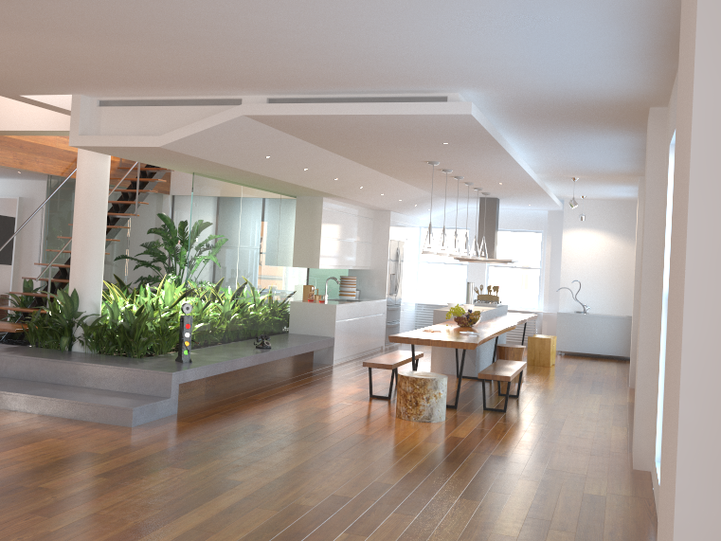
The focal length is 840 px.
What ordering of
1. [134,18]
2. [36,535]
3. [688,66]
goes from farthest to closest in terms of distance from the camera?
[134,18], [36,535], [688,66]

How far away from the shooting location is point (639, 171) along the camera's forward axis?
10321 mm

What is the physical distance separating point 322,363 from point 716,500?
9.73 metres

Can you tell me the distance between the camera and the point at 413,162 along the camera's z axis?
9102 millimetres

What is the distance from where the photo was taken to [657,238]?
6350 mm

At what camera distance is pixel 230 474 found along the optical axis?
5503mm

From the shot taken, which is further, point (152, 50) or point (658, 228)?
point (658, 228)

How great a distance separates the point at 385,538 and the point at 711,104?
10.5ft

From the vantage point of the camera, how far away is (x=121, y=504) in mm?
4712

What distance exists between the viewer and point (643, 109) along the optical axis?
6.45 metres

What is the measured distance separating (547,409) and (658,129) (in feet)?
11.6

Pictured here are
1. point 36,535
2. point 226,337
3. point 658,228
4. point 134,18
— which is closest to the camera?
point 36,535

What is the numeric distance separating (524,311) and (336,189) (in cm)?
616

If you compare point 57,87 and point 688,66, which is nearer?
point 688,66

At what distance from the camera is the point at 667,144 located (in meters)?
6.09

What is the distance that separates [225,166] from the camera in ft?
26.3

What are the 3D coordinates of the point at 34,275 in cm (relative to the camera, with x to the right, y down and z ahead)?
(-483, 7, 1230)

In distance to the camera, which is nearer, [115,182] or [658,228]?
[658,228]

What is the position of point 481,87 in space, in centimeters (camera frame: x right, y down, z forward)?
(86, -130, 594)

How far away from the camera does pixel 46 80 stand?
6.42m

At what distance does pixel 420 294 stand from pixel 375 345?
3.25 meters

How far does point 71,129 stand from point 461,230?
33.4 ft

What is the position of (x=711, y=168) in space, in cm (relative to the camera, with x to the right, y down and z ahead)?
(76, -22, 185)
